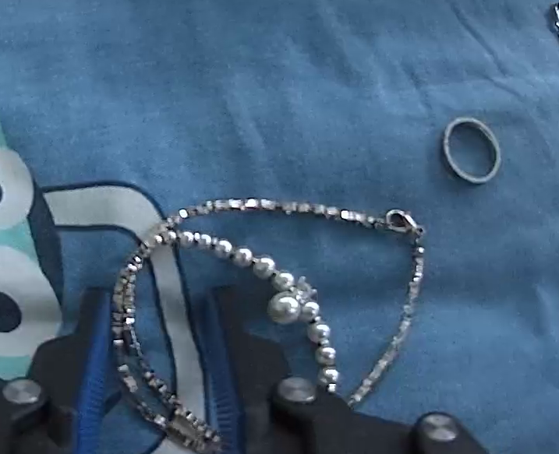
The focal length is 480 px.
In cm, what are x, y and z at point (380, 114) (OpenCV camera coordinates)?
(3.1, -3.2, 13.9)

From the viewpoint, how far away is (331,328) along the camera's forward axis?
11.9 centimetres

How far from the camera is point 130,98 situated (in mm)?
128

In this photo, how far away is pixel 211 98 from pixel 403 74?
0.204ft

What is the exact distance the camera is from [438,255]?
0.422 feet

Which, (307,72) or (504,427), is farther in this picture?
(307,72)

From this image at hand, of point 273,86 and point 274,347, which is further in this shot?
point 273,86

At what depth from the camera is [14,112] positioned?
121mm

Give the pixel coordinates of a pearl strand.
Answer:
(291,304)

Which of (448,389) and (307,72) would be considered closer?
(448,389)

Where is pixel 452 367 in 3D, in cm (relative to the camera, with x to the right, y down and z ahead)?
(4.8, 3.8, 11.9)

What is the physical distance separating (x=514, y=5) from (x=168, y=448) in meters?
0.198

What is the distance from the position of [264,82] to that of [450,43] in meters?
0.071

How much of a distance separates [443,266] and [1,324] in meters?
0.117

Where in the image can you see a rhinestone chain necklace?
[284,208]

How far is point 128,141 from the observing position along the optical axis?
0.408ft

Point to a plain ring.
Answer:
[470, 151]

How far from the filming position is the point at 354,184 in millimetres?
131

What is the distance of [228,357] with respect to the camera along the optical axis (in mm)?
94

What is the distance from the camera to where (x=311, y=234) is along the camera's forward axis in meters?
0.125
